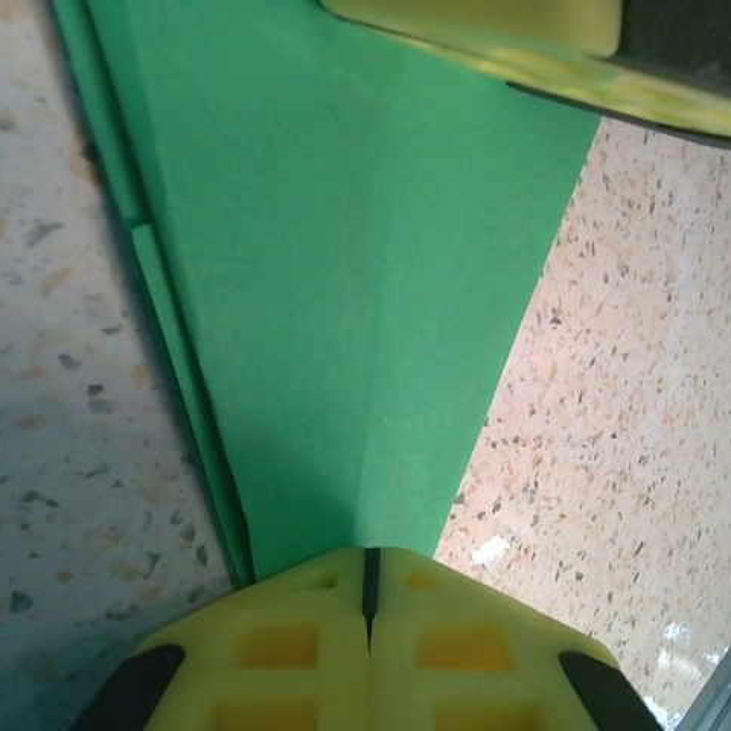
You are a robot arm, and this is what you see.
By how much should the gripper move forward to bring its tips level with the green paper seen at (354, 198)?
About 0.014 m

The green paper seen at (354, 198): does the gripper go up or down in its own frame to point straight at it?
Up

